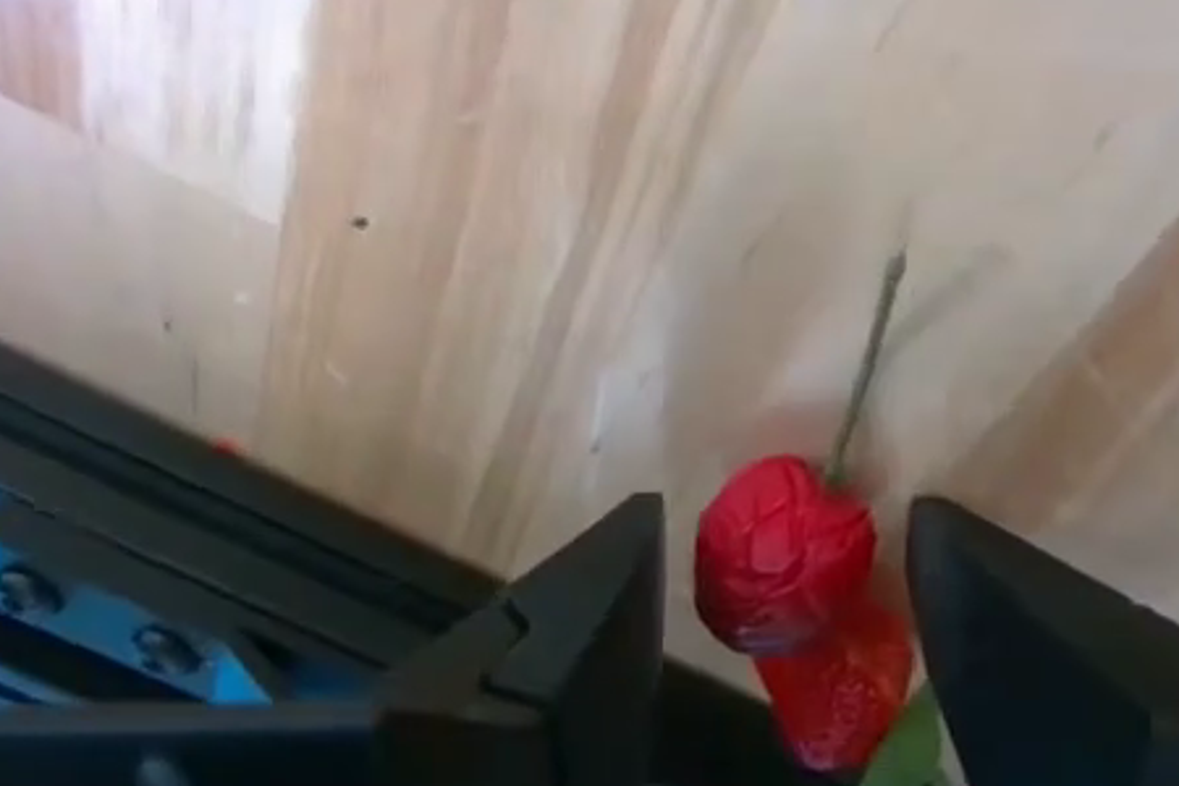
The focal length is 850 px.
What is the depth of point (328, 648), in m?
0.116
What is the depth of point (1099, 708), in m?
0.063
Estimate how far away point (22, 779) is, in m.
0.035
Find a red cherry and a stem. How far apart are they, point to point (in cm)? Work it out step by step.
Red cherry: pixel (784, 546), depth: about 9.7 cm
Stem: pixel (899, 260), depth: about 9.1 cm
Gap in the image plane: about 3.4 cm
Depth gap = 9.7 - 9.1 = 0.6 cm
Straight-line distance = sqrt(gap in the image plane^2 + depth gap^2) = sqrt(3.4^2 + 0.6^2) = 3.5 cm
